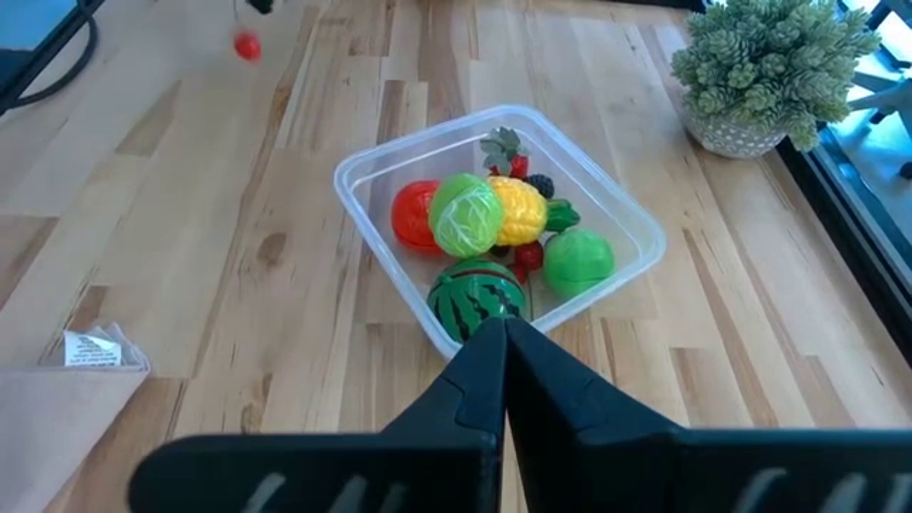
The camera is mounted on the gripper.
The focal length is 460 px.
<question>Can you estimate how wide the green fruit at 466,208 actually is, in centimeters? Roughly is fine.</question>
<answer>around 5 cm</answer>
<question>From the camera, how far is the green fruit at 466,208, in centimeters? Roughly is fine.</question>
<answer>around 28 cm</answer>
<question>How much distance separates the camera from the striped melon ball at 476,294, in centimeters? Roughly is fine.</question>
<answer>around 27 cm</answer>
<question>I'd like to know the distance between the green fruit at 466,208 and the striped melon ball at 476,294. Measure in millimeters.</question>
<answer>around 53 mm</answer>
